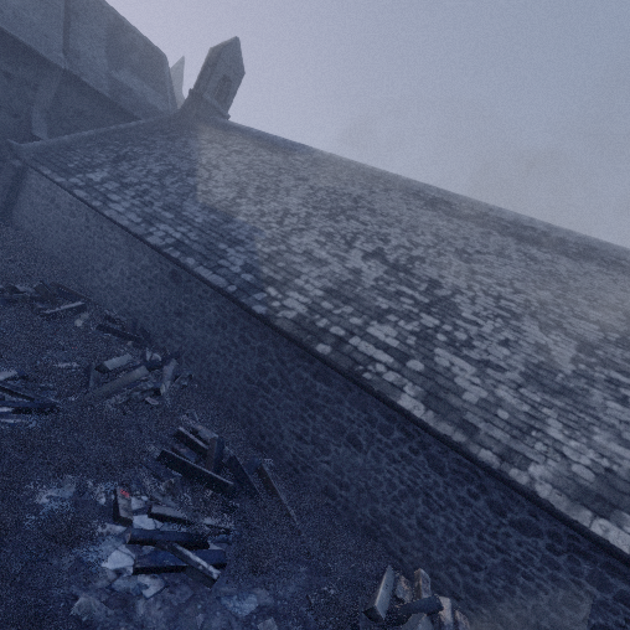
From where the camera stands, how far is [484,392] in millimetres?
7490

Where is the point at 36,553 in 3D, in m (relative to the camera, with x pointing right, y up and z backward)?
(-3.15, -2.71, -4.38)

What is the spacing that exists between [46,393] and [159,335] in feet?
14.4

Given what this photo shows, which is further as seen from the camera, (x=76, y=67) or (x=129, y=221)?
(x=76, y=67)

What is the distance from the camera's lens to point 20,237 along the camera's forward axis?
15948mm

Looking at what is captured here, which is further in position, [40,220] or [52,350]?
[40,220]

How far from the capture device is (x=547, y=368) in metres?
8.02

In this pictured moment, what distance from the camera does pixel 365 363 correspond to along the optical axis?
811 centimetres

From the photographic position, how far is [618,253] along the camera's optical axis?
37.4 ft

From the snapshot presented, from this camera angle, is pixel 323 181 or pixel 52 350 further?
pixel 323 181

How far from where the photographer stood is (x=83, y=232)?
1448cm

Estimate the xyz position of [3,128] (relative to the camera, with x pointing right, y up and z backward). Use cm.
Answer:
(-1380, 820, -1867)

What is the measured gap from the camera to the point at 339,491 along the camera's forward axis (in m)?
7.77

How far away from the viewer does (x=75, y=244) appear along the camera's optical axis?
48.1 feet

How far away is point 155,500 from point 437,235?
10472 mm

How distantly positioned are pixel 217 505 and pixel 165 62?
91.9ft

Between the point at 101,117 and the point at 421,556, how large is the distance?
80.0 feet

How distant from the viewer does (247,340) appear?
9.72 meters

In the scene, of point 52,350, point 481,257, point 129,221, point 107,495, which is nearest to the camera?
point 107,495

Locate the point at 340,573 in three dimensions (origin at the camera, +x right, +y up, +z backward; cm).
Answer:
(39, -394, -575)

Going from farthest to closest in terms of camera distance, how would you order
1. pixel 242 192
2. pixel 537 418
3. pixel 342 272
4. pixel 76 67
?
pixel 76 67
pixel 242 192
pixel 342 272
pixel 537 418

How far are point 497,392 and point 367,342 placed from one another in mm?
2776

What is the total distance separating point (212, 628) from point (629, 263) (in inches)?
517
